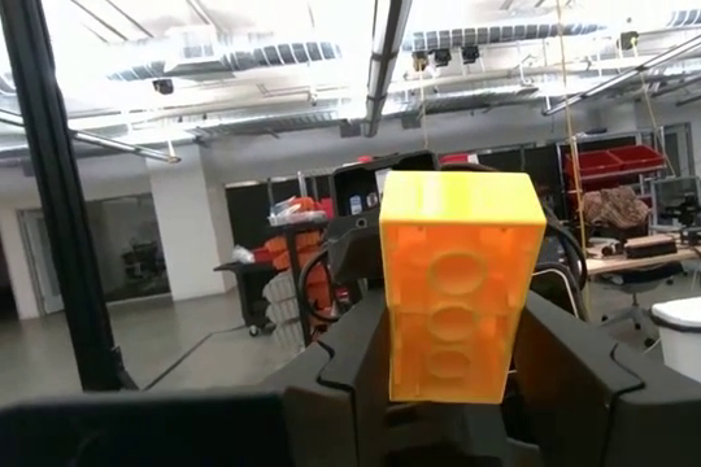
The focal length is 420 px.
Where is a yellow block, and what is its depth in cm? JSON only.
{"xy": [464, 219], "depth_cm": 8.2}
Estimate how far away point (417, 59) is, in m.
4.30
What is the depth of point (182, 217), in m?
5.22
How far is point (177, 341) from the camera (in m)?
4.25
